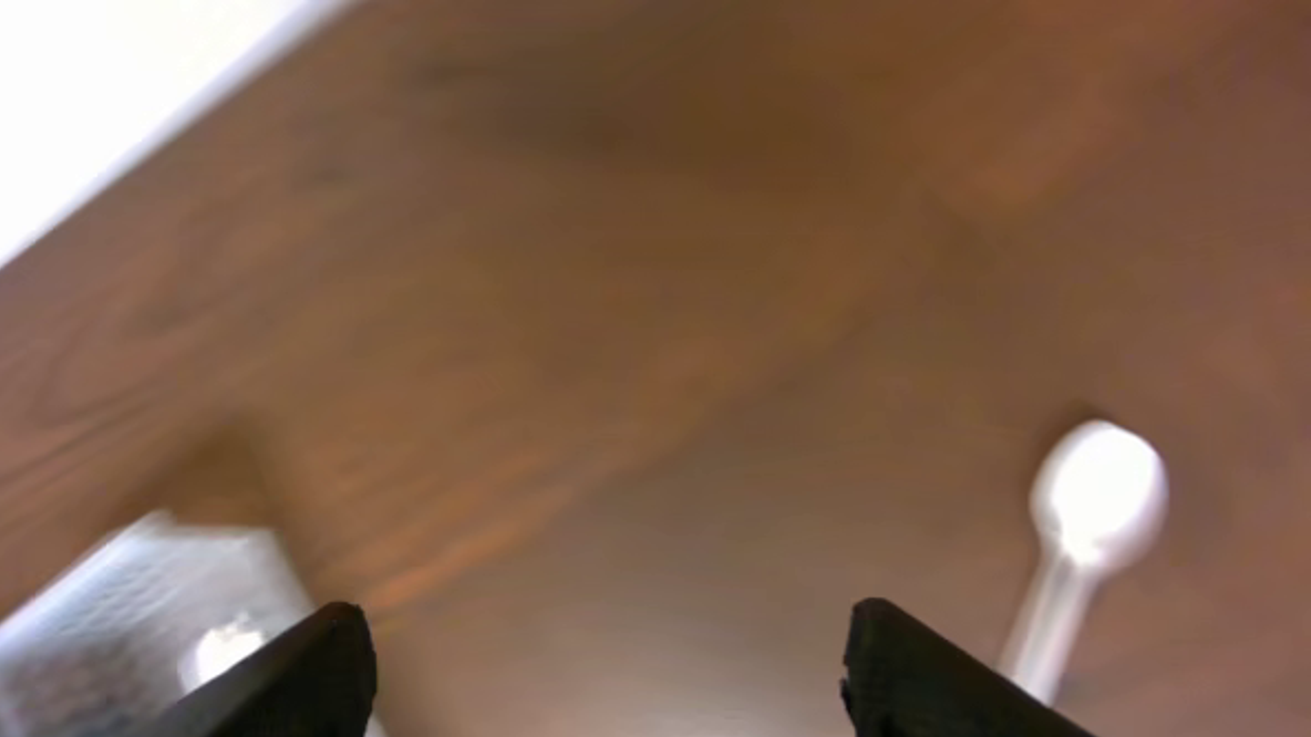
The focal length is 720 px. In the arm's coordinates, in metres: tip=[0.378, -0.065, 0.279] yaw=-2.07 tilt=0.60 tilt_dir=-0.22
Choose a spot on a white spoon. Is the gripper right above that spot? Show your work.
White spoon: at (1101, 483)
Going straight down, the gripper lands at: (700, 539)
Offset right in the image ≈ 0.192 m
Offset up in the image ≈ 0.030 m
Image right, in the arm's axes = (cos(yaw), sin(yaw)) = (cos(-2.07), sin(-2.07)) = (-0.479, -0.878)
Image up, in the arm's axes = (-sin(yaw), cos(yaw)) = (0.878, -0.479)
Move = offset right × image right + offset up × image up = 0.192 × (-0.479, -0.878) + 0.030 × (0.878, -0.479) = (-0.066, -0.183) m
Target = tip + move = (0.378, -0.065) + (-0.066, -0.183) = (0.312, -0.248) m
Length of the move = √((-0.066)² + (-0.183)²) = 0.195 m
Lined up (within 0.02 m)? 0.195 ≥ 0.02, so no
